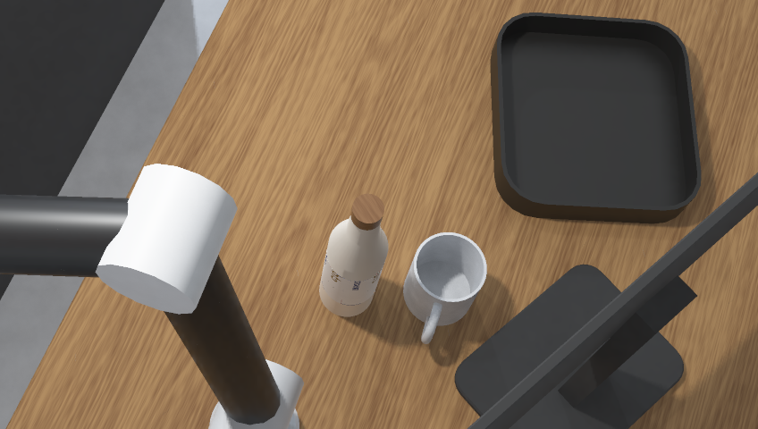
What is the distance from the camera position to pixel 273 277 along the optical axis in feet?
4.251

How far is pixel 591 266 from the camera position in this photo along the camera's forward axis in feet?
4.374

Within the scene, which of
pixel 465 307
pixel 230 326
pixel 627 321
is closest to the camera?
pixel 230 326

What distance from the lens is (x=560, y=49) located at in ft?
4.758

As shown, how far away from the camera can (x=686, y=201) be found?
134.6cm

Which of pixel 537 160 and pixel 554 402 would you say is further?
pixel 537 160

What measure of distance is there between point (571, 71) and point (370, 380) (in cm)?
46.5

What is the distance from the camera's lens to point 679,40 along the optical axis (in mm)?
1431

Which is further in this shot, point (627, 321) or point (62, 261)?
point (627, 321)

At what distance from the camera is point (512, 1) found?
58.02 inches

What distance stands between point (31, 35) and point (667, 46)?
918 millimetres

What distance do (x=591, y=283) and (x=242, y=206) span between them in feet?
1.317

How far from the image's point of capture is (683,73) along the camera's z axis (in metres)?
1.423

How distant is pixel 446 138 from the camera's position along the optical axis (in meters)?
1.387

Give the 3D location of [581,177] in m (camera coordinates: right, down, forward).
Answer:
(0.238, -0.044, 1.384)

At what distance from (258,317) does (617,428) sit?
40.3 centimetres

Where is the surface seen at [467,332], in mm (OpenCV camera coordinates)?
(98, 129, 1297)
